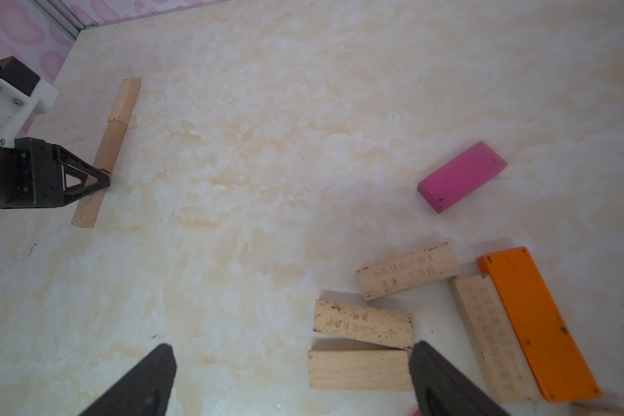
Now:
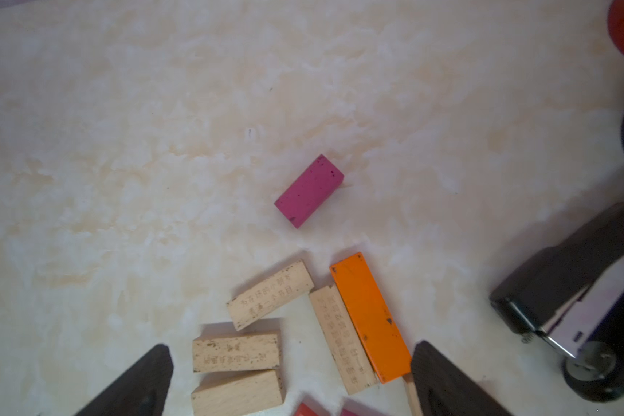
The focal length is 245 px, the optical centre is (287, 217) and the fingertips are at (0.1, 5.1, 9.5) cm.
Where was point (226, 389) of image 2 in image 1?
[347, 358]
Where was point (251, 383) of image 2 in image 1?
[376, 358]
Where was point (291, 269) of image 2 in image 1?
[435, 250]
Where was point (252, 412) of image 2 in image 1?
[374, 389]
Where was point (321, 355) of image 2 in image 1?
[459, 351]
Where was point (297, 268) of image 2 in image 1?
[443, 250]
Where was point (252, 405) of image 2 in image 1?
[376, 382]
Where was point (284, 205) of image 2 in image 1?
[432, 186]
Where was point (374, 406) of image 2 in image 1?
out of view
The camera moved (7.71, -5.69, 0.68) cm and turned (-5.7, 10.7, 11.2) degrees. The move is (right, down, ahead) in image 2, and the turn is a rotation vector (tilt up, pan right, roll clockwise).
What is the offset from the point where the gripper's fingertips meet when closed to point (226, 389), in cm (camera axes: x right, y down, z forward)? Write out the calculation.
Match in image 1: (347, 358)
Lens distortion: small
Without the rotation = (347, 358) rotated by (5.7, -10.7, -11.2) degrees = (320, 314)
Disparity in x = 320 - 226 = 94 px
Pixels from centre = 320 - 287 = 33 px
Depth = (focal length * move right - pixels from centre * move ahead) / disparity = (245 * 7.71 - 33 * 0.68) / 94 = (1888.95 - 22.44) / 94 = 1866.51 / 94 = 19.9 cm
Right of the camera: about -5.0 cm
Down from the camera: about 13.1 cm
Offset = (right, down, depth) - fingertips = (-5.0, 13.1, 19.9) - (0.1, 5.1, 9.5) = (-5.1, 8.0, 10.4) cm
Between the fingers? no
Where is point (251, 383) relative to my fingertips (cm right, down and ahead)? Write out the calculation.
Match in image 1: (376, 358)
Lens distortion: small
Without the rotation = (376, 358) rotated by (5.7, -10.7, -11.2) degrees = (345, 307)
Disparity in x = 345 - 251 = 94 px
Pixels from centre = 345 - 287 = 58 px
Depth = (focal length * move right - pixels from centre * move ahead) / disparity = (245 * 7.71 - 58 * 0.68) / 94 = (1888.95 - 39.44) / 94 = 1849.51 / 94 = 19.7 cm
Right of the camera: about -2.9 cm
Down from the camera: about 12.5 cm
Offset = (right, down, depth) - fingertips = (-2.9, 12.5, 19.7) - (0.1, 5.1, 9.5) = (-3.0, 7.4, 10.2) cm
Between the fingers? no
